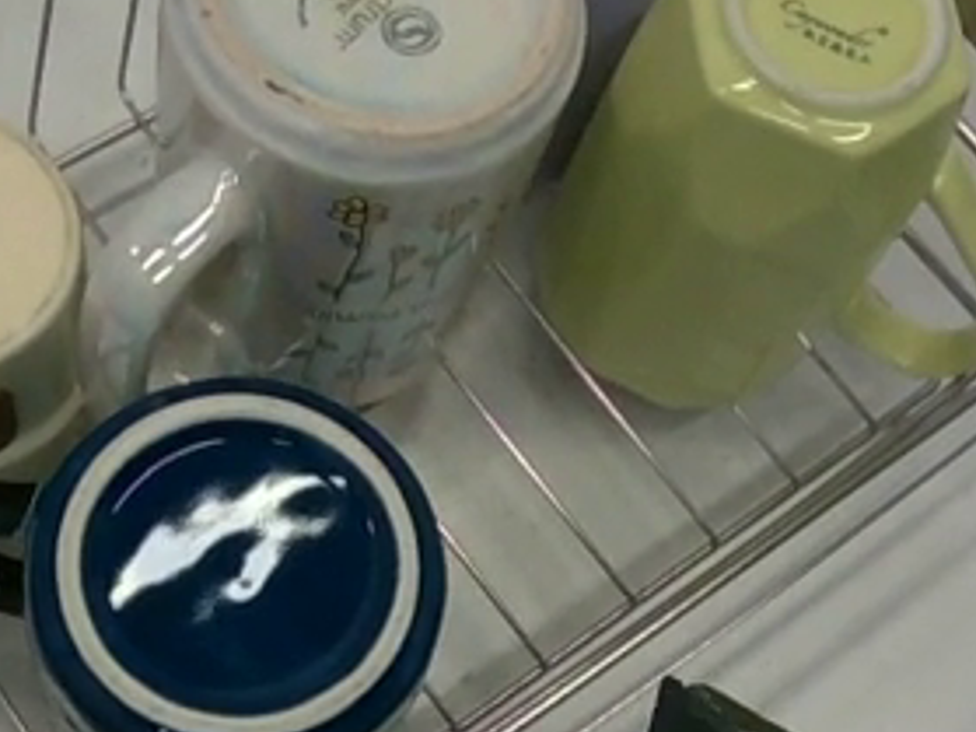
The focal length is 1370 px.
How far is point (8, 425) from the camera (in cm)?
29.8
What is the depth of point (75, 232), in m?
0.283
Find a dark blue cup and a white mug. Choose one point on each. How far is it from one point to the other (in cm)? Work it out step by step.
Dark blue cup: pixel (225, 576), depth: about 26.1 cm
White mug: pixel (372, 12), depth: about 27.0 cm
Gap in the image plane: about 11.5 cm
Depth gap = 27.0 - 26.1 = 0.9 cm
Total distance = sqrt(gap in the image plane^2 + depth gap^2) = sqrt(11.5^2 + 0.9^2) = 11.5 cm
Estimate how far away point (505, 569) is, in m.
0.384
